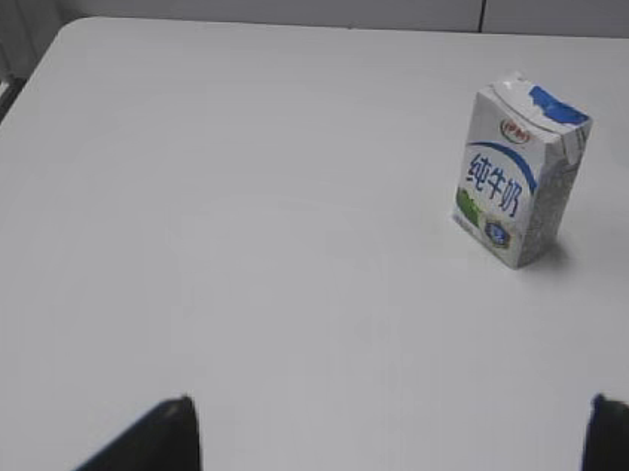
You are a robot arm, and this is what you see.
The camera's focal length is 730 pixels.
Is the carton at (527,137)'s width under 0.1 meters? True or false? True
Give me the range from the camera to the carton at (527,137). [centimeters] 43 centimeters
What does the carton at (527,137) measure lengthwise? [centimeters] 11 centimeters
